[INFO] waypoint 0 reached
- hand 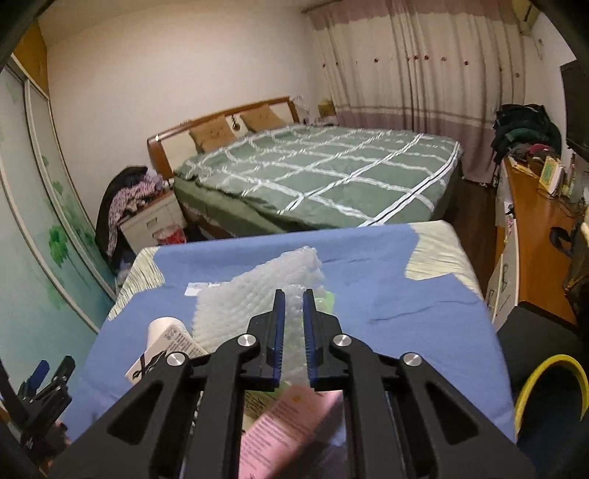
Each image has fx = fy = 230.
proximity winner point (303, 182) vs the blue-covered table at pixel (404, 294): the blue-covered table at pixel (404, 294)
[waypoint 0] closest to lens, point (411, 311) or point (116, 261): point (411, 311)
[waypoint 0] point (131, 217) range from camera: 5.0 feet
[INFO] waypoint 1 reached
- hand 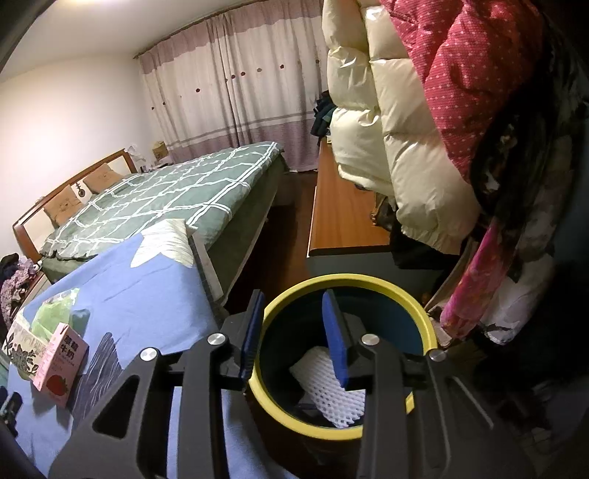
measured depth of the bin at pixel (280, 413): 0.6 feet
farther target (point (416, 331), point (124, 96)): point (124, 96)
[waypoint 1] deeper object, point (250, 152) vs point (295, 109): point (295, 109)
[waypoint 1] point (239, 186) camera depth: 3.8 feet
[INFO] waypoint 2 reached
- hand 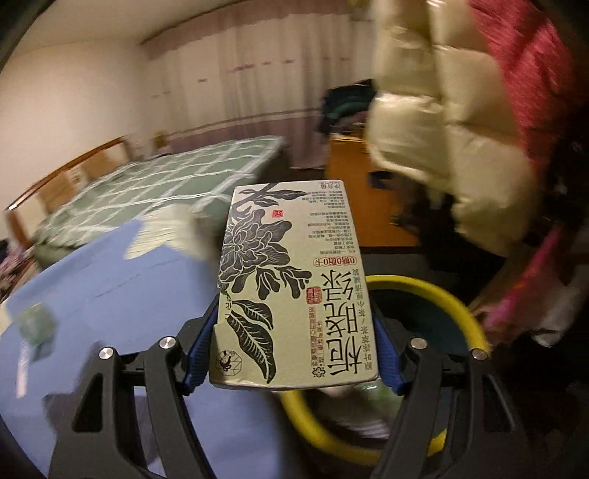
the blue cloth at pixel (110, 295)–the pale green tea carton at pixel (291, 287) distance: 0.9 feet
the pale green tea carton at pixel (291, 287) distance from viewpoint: 0.3 feet
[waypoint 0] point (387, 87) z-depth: 7.2 feet
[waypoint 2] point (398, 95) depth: 0.7 feet
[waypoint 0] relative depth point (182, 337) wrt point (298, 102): -8.4 feet
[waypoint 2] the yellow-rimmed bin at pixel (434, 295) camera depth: 0.8 feet
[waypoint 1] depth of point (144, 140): 8.7 feet
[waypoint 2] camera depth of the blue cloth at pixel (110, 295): 0.7 feet
